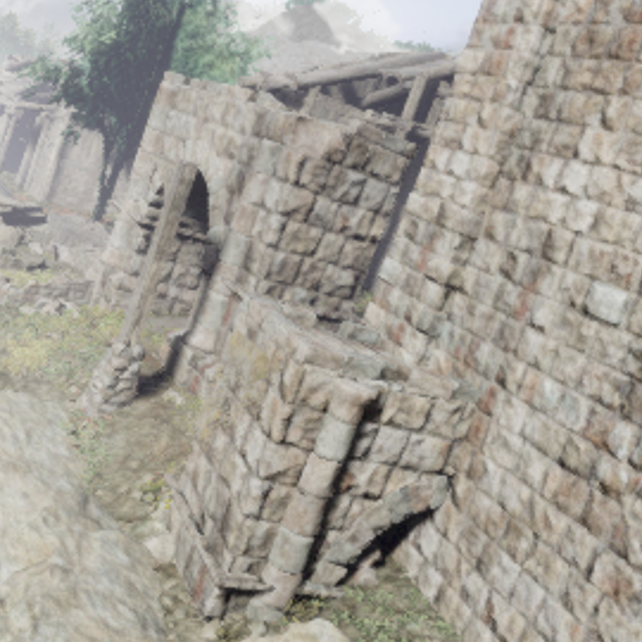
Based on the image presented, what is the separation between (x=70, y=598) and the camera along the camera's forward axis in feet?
29.9

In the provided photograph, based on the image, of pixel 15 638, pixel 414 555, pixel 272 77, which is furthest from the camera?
pixel 272 77

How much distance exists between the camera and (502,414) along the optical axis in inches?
391

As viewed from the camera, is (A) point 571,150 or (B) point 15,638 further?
(A) point 571,150

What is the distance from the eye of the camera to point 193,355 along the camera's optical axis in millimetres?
15024

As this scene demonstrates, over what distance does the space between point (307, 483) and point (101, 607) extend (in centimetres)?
294

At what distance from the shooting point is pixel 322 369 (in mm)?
9042

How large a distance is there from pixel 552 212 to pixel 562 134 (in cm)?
102

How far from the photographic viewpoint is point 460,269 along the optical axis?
35.4ft

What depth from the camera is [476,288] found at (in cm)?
1063

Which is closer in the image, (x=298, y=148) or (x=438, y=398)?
(x=438, y=398)

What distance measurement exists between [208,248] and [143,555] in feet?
23.4

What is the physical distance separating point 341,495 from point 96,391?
6.08 m

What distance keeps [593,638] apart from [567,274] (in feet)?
12.9

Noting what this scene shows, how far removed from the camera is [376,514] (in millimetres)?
10006

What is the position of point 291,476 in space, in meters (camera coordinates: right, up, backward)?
(-0.41, -1.86, -9.35)

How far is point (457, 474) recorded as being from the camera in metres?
10.3

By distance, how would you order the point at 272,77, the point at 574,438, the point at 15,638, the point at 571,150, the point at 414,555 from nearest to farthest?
the point at 15,638 < the point at 574,438 < the point at 571,150 < the point at 414,555 < the point at 272,77

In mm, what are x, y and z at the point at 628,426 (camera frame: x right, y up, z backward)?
(3145, -1075, -8585)

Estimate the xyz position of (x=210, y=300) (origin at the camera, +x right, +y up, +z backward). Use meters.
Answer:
(-2.29, 0.43, -15.16)

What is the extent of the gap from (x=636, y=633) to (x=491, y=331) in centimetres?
375

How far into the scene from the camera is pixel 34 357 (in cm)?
1554
